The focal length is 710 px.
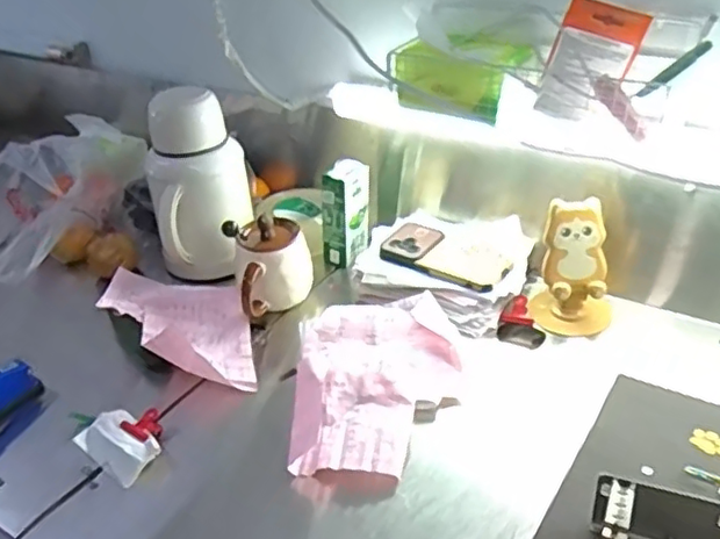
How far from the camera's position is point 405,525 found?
0.611 metres

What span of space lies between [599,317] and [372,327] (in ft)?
0.892

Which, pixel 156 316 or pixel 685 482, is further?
pixel 156 316

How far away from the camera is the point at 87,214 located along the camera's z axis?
1015 millimetres

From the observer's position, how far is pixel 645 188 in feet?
2.661

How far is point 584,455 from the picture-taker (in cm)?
66.4

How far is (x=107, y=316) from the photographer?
0.896m

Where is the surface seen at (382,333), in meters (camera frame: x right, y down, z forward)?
(0.025, 0.071, 0.793)

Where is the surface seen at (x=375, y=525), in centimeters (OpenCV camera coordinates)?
(1.3, 22.0, 61.3)

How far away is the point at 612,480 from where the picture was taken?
0.560m

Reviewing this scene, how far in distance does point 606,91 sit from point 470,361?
320 mm

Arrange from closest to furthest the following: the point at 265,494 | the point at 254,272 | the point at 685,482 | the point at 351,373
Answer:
the point at 685,482 → the point at 351,373 → the point at 254,272 → the point at 265,494

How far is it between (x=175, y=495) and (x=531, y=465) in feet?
1.188

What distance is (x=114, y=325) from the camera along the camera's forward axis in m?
0.877

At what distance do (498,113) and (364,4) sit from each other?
27.1cm

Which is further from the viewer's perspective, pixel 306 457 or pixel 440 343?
pixel 440 343

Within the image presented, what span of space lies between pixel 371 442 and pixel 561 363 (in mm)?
256

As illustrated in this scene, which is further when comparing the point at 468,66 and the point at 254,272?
the point at 254,272

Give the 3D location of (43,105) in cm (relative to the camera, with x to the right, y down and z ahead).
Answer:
(-64.5, -33.5, 145.7)

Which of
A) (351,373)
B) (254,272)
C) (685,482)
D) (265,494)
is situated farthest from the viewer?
(265,494)

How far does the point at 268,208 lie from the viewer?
1.046m

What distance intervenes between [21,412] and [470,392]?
0.498m

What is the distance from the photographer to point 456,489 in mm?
642
